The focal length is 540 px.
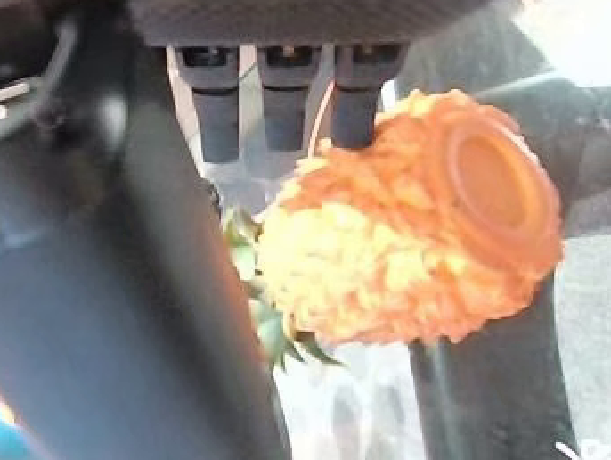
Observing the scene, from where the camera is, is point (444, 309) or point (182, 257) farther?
point (444, 309)

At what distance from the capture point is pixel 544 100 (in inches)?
10.21

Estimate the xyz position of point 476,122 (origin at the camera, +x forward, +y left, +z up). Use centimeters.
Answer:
(17.1, -5.1, 3.3)

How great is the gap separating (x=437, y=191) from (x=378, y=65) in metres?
0.05

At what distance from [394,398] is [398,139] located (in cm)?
20.2

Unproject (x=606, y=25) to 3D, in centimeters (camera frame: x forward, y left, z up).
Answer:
(23.4, -12.1, 8.4)

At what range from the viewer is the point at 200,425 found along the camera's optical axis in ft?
0.26

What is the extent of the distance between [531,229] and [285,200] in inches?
2.86

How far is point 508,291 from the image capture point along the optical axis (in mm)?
161

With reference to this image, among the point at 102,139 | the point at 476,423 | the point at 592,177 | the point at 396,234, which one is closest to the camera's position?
the point at 102,139

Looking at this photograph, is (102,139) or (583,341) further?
(583,341)

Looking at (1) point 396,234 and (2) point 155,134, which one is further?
(1) point 396,234

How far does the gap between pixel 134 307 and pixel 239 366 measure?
25 mm

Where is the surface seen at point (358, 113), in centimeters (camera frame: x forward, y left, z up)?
(14.4, -1.4, 3.1)

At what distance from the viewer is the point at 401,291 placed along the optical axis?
0.16 meters

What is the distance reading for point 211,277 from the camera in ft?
0.25

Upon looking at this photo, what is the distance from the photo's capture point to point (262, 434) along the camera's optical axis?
0.307 ft

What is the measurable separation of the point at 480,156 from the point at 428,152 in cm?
1.9

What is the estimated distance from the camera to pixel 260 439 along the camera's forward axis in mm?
93

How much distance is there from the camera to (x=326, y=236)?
15.9 centimetres

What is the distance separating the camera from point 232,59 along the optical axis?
11.6 cm

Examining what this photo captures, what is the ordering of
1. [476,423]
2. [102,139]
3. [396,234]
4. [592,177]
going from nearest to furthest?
1. [102,139]
2. [396,234]
3. [592,177]
4. [476,423]

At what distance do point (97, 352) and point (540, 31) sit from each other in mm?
258
